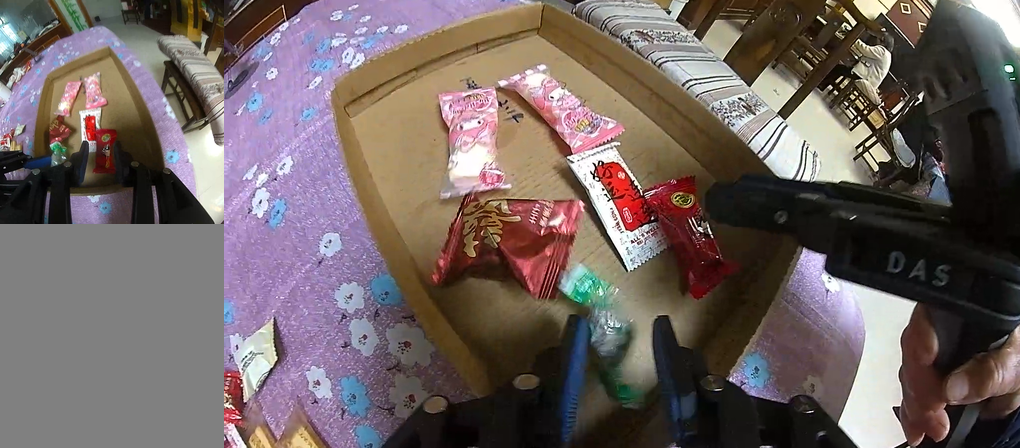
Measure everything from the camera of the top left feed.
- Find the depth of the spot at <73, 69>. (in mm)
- About 277mm.
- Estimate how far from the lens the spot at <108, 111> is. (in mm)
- The spot at <108, 111> sits about 192mm away.
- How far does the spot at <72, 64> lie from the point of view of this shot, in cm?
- 26cm from the camera.
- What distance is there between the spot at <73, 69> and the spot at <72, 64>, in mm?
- Looks like 15mm.
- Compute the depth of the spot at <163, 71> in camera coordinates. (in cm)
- Close to 115cm.
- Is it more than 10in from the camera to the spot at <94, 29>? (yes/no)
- yes
